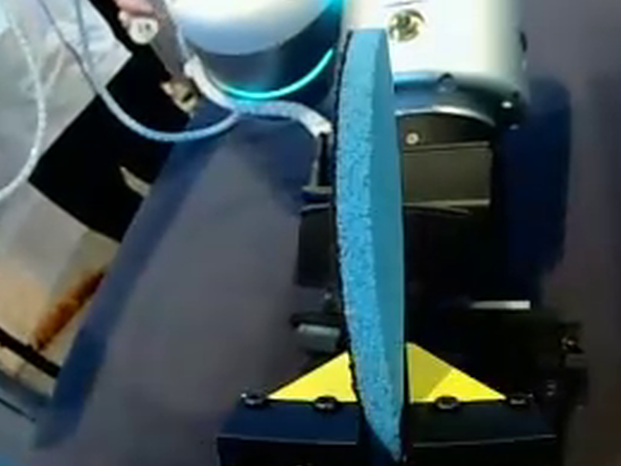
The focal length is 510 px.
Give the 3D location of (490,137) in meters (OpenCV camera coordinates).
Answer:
(0.080, -0.042, 0.210)

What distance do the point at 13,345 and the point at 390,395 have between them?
1.37 m

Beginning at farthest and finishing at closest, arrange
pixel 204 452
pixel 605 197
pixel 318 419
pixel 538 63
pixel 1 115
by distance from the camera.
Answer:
pixel 1 115, pixel 538 63, pixel 204 452, pixel 605 197, pixel 318 419

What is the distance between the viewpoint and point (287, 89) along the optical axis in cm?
31.6

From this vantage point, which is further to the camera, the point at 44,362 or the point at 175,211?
the point at 44,362

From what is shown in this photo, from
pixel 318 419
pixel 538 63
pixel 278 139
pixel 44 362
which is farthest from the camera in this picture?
pixel 44 362

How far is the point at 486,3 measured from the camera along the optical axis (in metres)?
0.20

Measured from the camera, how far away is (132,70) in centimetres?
101.1

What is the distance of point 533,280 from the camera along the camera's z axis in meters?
0.28

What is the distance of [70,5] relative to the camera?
0.92 m

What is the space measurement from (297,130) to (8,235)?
207.6cm

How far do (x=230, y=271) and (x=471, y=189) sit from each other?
277 millimetres

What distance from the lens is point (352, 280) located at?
0.09 meters

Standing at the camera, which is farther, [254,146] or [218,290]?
[254,146]

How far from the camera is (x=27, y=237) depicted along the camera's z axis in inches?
83.19

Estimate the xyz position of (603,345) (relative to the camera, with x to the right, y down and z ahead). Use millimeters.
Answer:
(154, 66, 235)

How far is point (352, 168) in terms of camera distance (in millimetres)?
85

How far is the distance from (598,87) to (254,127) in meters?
0.37

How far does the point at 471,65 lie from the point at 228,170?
1.233ft

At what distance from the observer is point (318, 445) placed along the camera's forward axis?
82 millimetres

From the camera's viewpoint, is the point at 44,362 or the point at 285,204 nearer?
the point at 285,204

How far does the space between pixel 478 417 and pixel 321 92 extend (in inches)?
10.95

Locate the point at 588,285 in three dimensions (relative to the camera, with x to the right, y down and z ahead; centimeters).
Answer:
(15.9, 3.5, 26.0)
